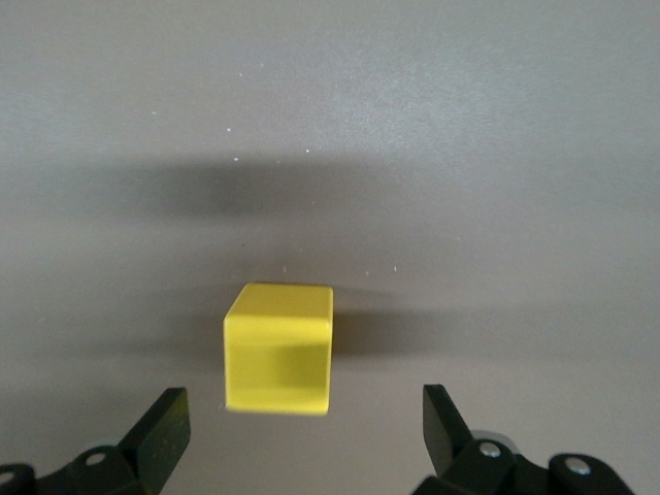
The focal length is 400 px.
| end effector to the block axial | 22mm |
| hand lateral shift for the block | Left by 14mm |
